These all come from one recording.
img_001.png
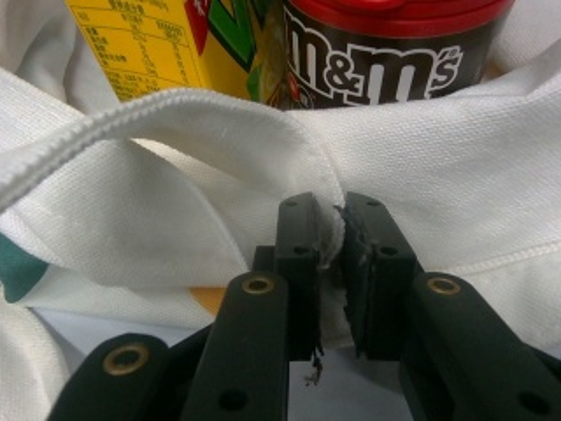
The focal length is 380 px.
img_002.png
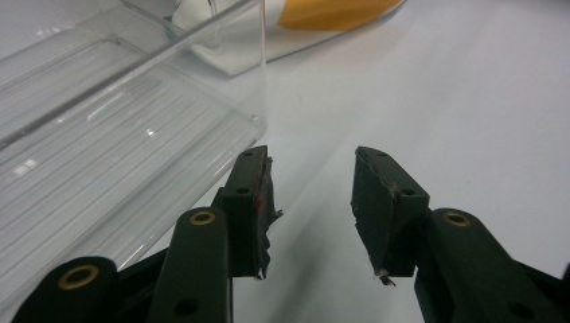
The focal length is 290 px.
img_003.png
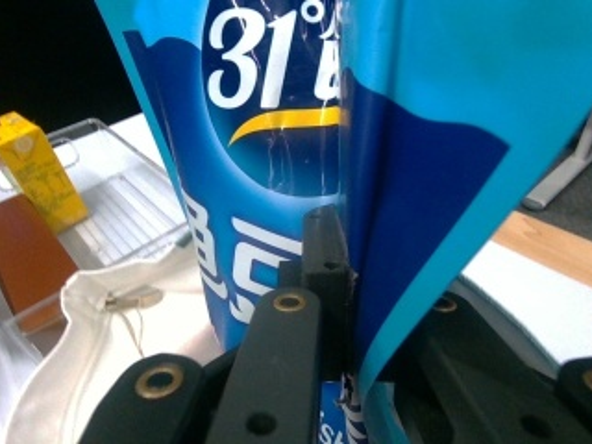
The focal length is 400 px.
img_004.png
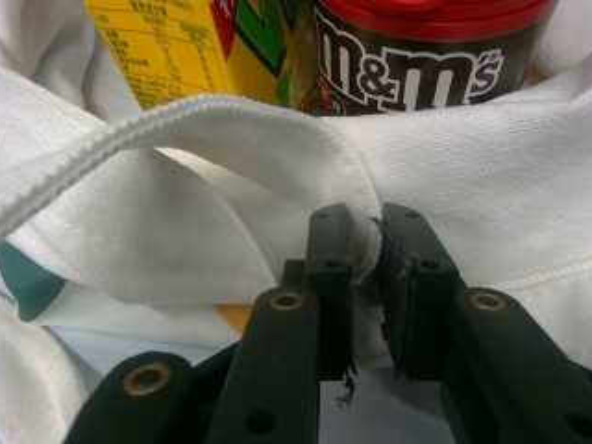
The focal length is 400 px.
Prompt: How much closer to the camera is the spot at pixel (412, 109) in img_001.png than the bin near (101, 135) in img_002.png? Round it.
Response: 0.07 m

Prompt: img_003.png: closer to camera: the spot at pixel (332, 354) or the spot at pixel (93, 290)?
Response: the spot at pixel (332, 354)

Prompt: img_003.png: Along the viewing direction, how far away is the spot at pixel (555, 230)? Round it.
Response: 0.39 m

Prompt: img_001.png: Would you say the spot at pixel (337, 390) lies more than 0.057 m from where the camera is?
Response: yes

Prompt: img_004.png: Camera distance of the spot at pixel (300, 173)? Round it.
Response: 0.09 m

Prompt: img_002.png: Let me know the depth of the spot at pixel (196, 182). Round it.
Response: 0.15 m

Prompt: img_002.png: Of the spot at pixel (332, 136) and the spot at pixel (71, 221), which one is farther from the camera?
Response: the spot at pixel (332, 136)

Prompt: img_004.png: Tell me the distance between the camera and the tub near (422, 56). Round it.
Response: 0.09 m

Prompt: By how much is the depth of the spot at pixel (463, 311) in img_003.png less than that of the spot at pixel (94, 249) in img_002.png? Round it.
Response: 0.06 m

